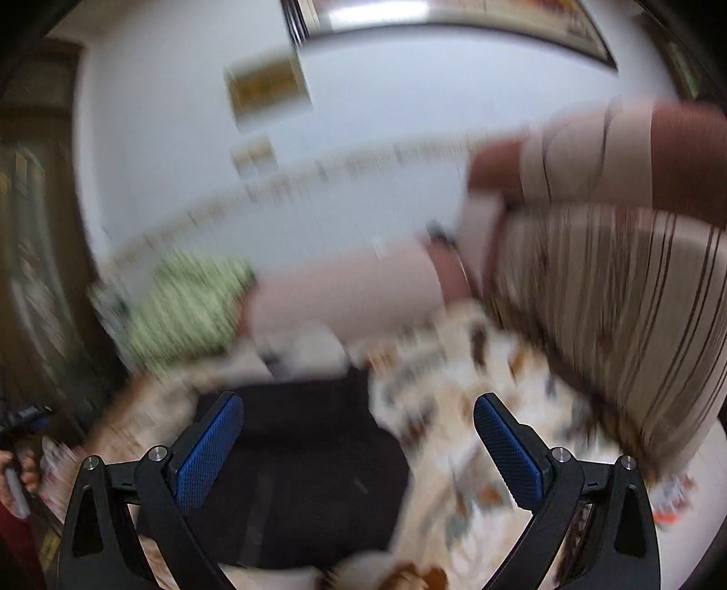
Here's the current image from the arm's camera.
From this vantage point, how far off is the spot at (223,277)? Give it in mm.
922
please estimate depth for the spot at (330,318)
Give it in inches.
33.3
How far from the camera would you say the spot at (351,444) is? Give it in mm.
414
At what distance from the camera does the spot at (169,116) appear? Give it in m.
0.787
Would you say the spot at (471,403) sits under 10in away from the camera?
No
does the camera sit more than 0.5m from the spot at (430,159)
Yes
